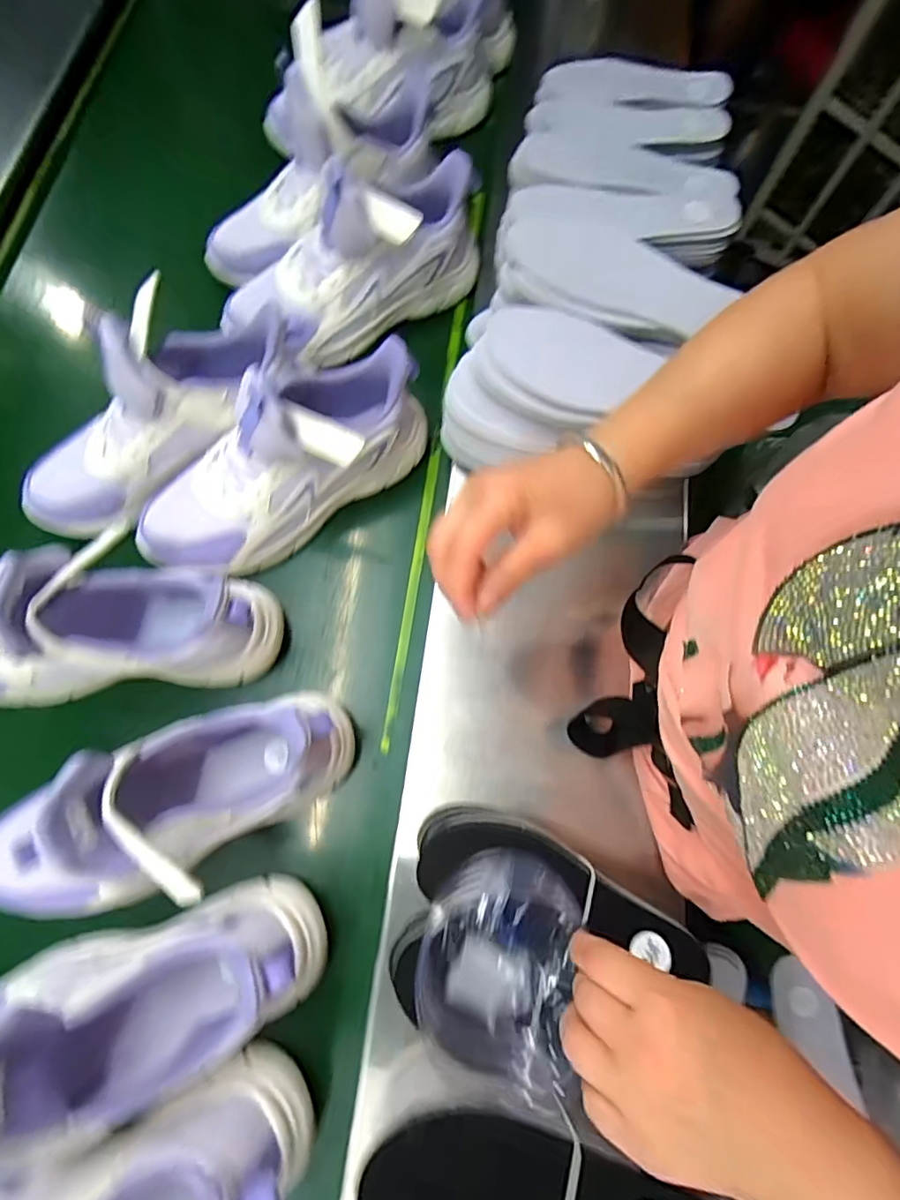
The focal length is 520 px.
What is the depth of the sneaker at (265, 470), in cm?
45.9
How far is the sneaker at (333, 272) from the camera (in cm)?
53.1
